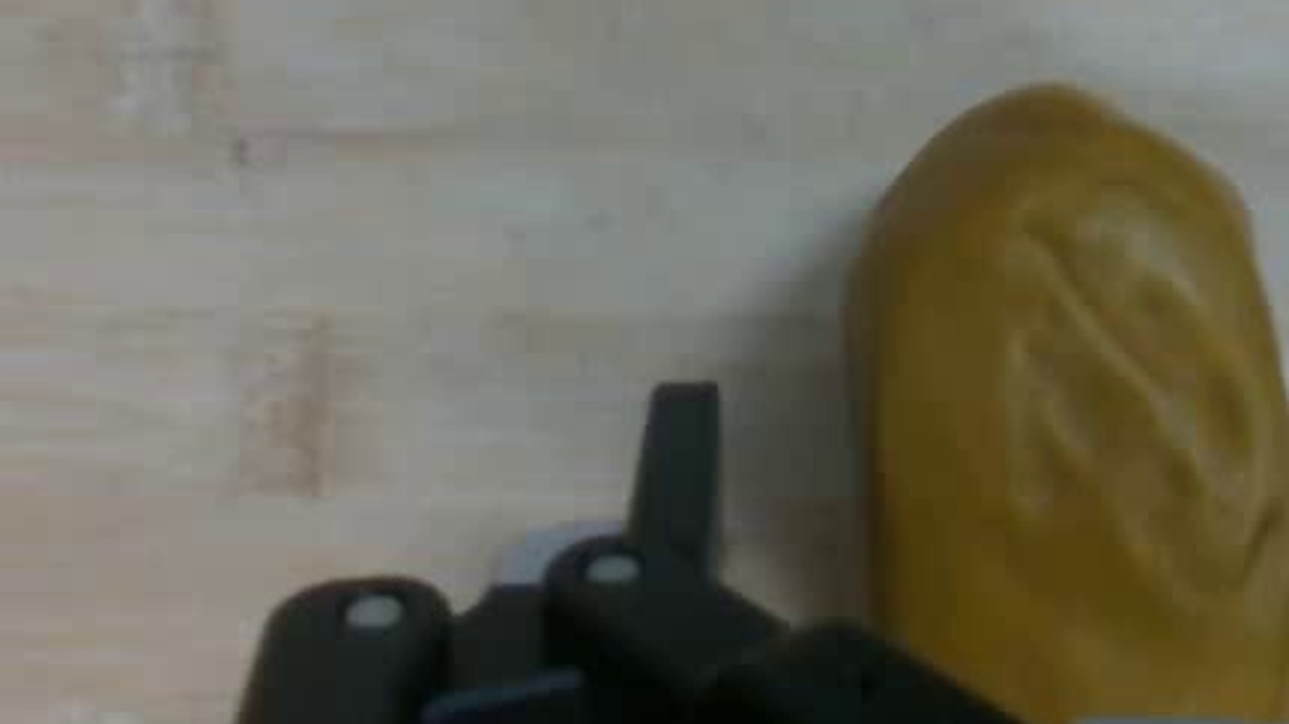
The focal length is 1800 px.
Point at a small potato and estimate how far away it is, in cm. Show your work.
Location: (1084, 417)
Opposite edges: (861, 429), (1284, 392)
Size in pixels = √((1284 − 861)² + (429 − 392)²) = 425 px
Actual size ≈ 4.5 cm
Distance = focal length × actual size / size in pixels = 1800 × 4.5 / 425 = 19.1 cm
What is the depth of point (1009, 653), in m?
0.18
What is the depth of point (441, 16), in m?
0.24
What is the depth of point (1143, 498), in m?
0.18
